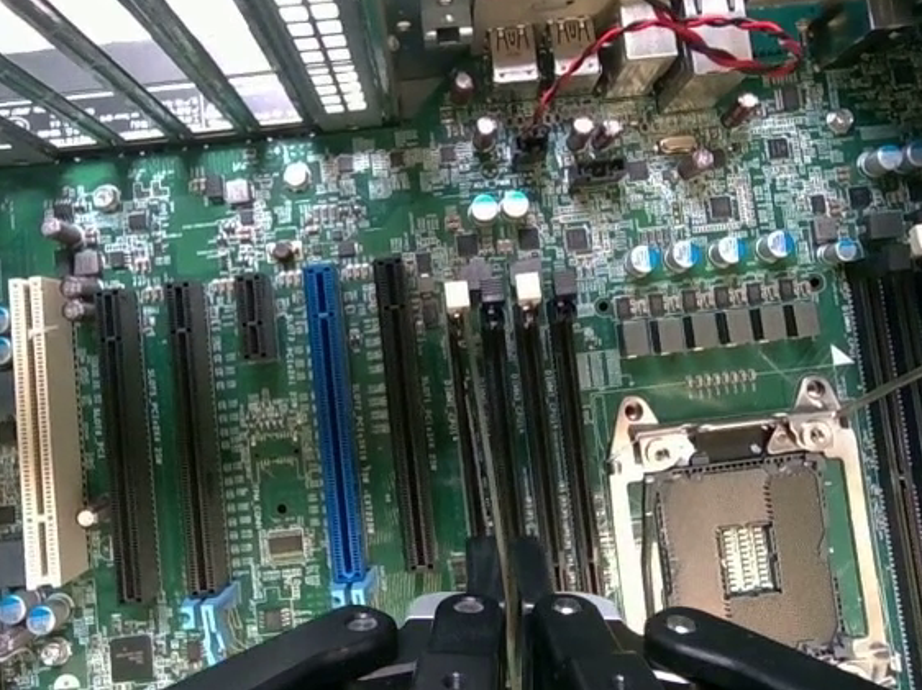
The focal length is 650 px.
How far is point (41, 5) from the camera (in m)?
0.12
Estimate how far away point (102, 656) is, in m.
0.19
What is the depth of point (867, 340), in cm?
19.6
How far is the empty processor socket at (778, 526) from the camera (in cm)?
19.9
